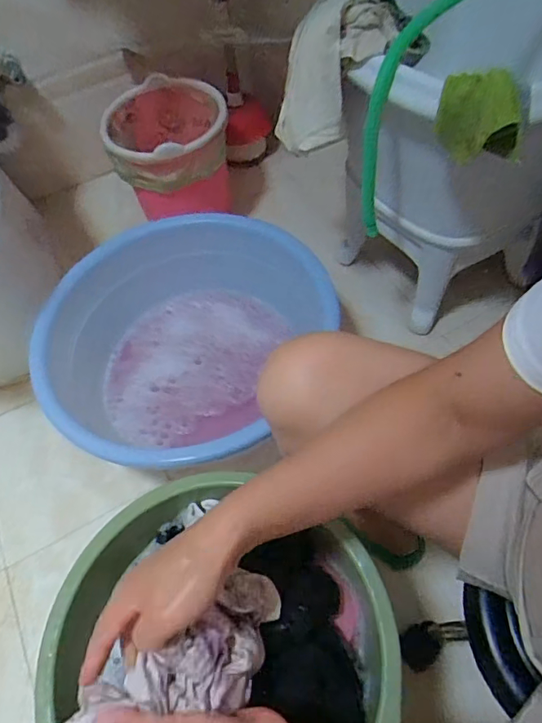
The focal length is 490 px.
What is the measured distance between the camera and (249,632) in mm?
409

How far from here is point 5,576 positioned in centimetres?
80.6

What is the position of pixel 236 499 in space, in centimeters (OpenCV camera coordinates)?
(-2.6, 10.3, 37.0)

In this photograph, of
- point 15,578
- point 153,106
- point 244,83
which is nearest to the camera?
point 15,578

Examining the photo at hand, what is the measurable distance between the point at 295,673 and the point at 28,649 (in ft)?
1.73

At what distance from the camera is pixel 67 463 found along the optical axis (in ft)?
2.97

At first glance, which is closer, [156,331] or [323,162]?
[156,331]

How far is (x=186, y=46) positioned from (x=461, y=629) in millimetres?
1245

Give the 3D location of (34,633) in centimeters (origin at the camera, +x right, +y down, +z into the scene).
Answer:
(-36.4, 41.9, 76.0)

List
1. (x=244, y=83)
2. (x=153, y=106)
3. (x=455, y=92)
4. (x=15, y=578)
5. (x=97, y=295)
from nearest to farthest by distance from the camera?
(x=455, y=92)
(x=15, y=578)
(x=97, y=295)
(x=153, y=106)
(x=244, y=83)

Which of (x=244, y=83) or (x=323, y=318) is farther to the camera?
(x=244, y=83)

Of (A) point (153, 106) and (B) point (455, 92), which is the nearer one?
(B) point (455, 92)

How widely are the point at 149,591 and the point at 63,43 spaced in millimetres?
1233

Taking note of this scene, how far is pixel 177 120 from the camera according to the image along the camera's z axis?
112.1cm

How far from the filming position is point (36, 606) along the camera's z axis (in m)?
0.78

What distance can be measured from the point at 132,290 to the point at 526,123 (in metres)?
0.71

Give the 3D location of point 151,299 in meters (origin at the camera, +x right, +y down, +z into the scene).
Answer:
(-0.243, -0.127, 1.005)

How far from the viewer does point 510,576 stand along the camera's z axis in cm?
48.5

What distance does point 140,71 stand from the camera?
1.25 meters

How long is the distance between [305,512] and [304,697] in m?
0.19

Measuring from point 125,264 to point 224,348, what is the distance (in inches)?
9.81

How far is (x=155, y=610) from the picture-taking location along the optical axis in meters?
0.34

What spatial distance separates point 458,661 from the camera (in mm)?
679
